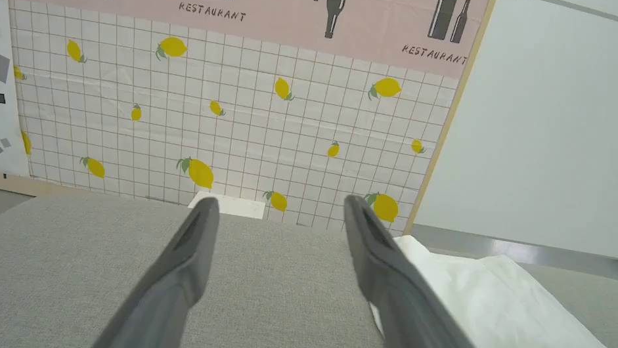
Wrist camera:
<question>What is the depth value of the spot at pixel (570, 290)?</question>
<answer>51.0 cm</answer>
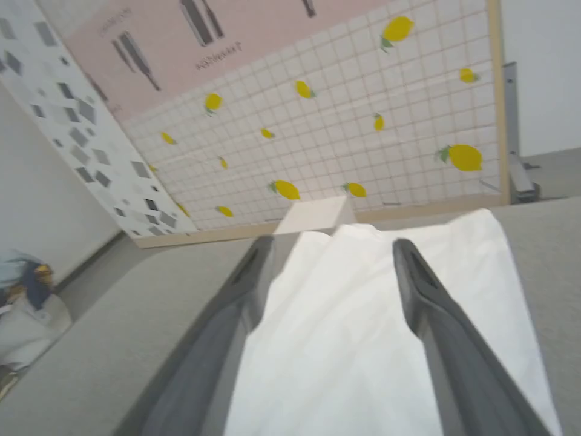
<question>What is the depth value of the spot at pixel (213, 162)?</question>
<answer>117.3 cm</answer>
